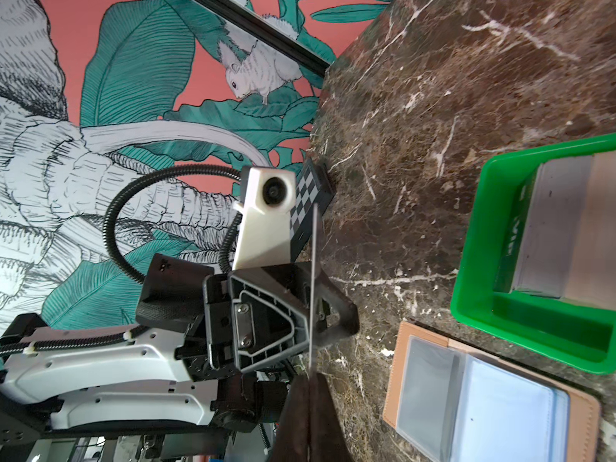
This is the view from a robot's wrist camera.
Range to the point at <525, 50>? Measure in cm.

26

I wonder if the point at <349, 194> is further away from the camera than the point at <455, 333>. Reply YES or NO.

YES

From where this photo was taken, how far away is the point at <129, 141>? Measure in cm.

61

Estimate the distance that separates the point at <399, 229> and the point at <455, 333>. Measure in cm.

14

